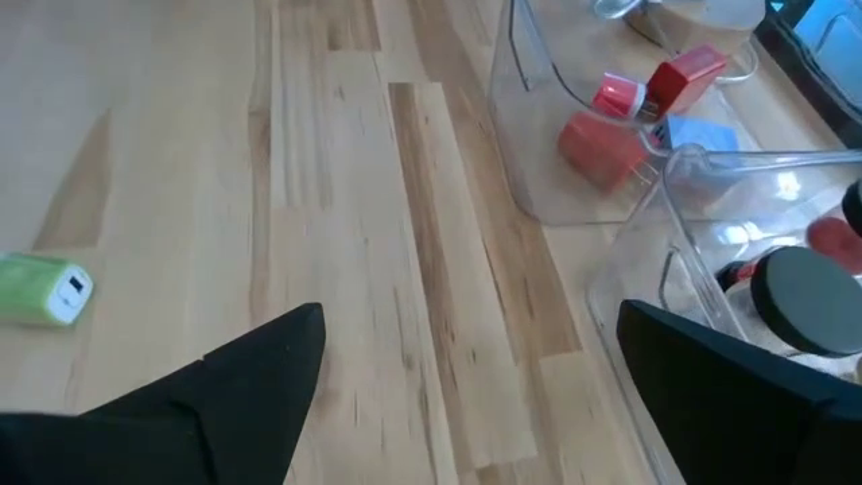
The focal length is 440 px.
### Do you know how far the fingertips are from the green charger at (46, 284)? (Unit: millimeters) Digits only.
218

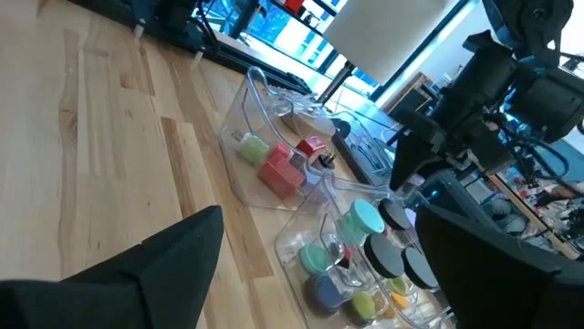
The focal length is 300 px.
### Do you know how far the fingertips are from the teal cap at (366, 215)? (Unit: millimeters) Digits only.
217

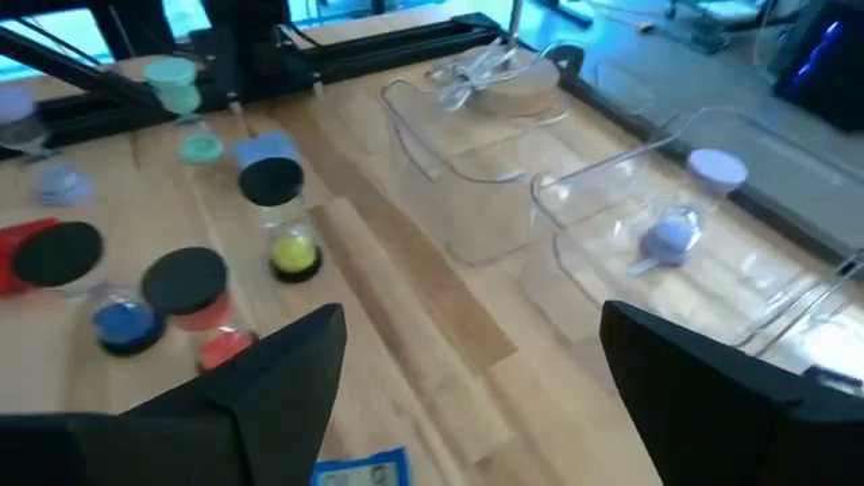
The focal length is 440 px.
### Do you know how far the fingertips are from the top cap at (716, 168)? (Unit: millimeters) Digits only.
327

